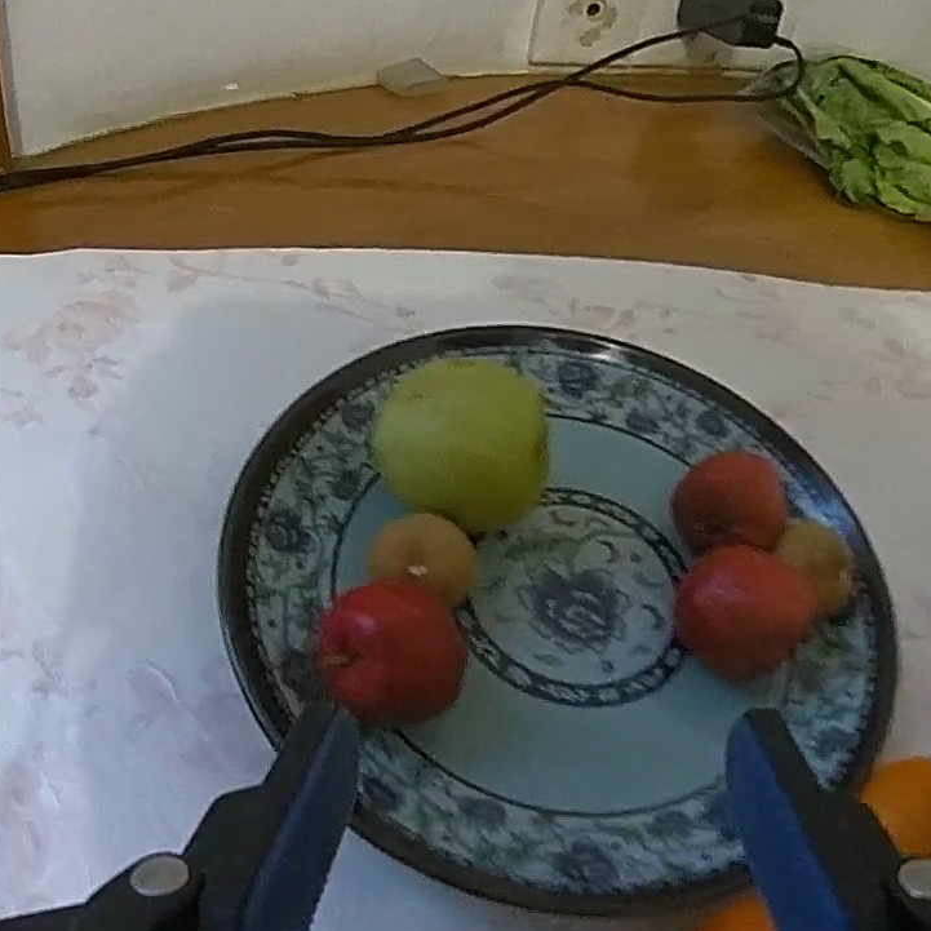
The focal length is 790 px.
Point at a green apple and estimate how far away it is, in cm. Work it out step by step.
Pixel: (457, 437)
Endpoints: (383, 404), (547, 475)
Span in the image = sqrt((547 - 383)**2 + (475 - 404)**2) = 179 px
Actual span ~ 4.3 cm
Depth = focal length * actual span / span in the image = 790 * 4.3 / 179 = 19.0 cm
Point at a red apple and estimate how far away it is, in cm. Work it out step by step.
Pixel: (393, 652)
Endpoints: (318, 654), (466, 654)
Span in the image = 466 - 318 = 148 px
Actual span ~ 3.0 cm
Depth = focal length * actual span / span in the image = 790 * 3.0 / 148 = 16.0 cm
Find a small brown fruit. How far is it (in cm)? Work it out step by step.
Pixel: (429, 553)
Endpoints: (374, 537), (476, 573)
Span in the image = sqrt((476 - 374)**2 + (573 - 537)**2) = 108 px
Actual span ~ 2.5 cm
Depth = focal length * actual span / span in the image = 790 * 2.5 / 108 = 18.3 cm
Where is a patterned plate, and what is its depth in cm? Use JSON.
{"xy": [566, 787], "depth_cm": 17.0}
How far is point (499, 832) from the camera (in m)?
0.156
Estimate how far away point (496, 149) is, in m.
0.384
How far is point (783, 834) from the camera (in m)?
0.088
